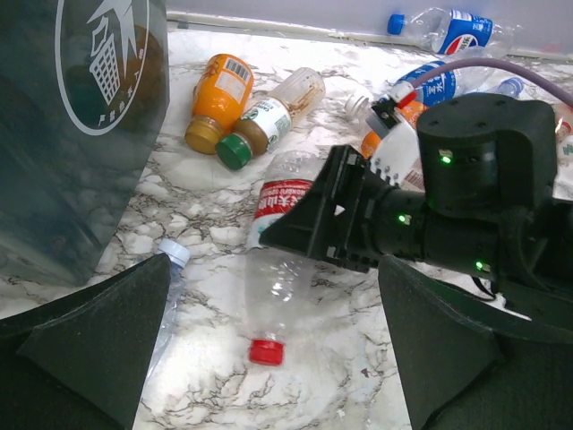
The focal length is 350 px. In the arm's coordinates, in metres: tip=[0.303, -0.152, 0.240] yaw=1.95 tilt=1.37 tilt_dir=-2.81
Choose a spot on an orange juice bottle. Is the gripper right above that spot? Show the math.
Orange juice bottle: pixel (224, 89)
Spot straight below the gripper: (235, 345)
Error right in the image ≈ -0.037 m
Error up in the image ≈ 0.273 m
Image right, in the arm's axes = (cos(yaw), sin(yaw)) = (cos(1.95), sin(1.95)) = (-0.370, 0.929)
Image up, in the arm's axes = (-sin(yaw), cos(yaw)) = (-0.929, -0.370)
Move = error right · image right + error up · image up = -0.037 · (-0.370, 0.929) + 0.273 · (-0.929, -0.370) = (-0.240, -0.135) m
New position = tip + move = (0.303, -0.152) + (-0.240, -0.135) = (0.063, -0.287) m
Length of the move = √((-0.240)² + (-0.135)²) = 0.275 m
Lined up (within 0.02 m)? 0.275 ≥ 0.02, so no
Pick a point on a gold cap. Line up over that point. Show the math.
Gold cap: pixel (203, 134)
Spot straight below the gripper: (235, 345)
Error right in the image ≈ -0.054 m
Error up in the image ≈ 0.219 m
Image right, in the arm's axes = (cos(yaw), sin(yaw)) = (cos(1.95), sin(1.95)) = (-0.370, 0.929)
Image up, in the arm's axes = (-sin(yaw), cos(yaw)) = (-0.929, -0.370)
Move = error right · image right + error up · image up = -0.054 · (-0.370, 0.929) + 0.219 · (-0.929, -0.370) = (-0.183, -0.131) m
New position = tip + move = (0.303, -0.152) + (-0.183, -0.131) = (0.120, -0.283) m
Length of the move = √((-0.183)² + (-0.131)²) = 0.225 m
Lined up before moving (within 0.02 m)? 0.225 ≥ 0.02, so no
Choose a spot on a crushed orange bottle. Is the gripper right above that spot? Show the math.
Crushed orange bottle: pixel (369, 142)
Spot straight below the gripper: (235, 345)
Error right in the image ≈ 0.147 m
Error up in the image ≈ 0.235 m
Image right, in the arm's axes = (cos(yaw), sin(yaw)) = (cos(1.95), sin(1.95)) = (-0.370, 0.929)
Image up, in the arm's axes = (-sin(yaw), cos(yaw)) = (-0.929, -0.370)
Move = error right · image right + error up · image up = 0.147 · (-0.370, 0.929) + 0.235 · (-0.929, -0.370) = (-0.273, 0.050) m
New position = tip + move = (0.303, -0.152) + (-0.273, 0.050) = (0.030, -0.102) m
Length of the move = √((-0.273)² + 0.050²) = 0.278 m
Lined up (within 0.02 m)? 0.278 ≥ 0.02, so no
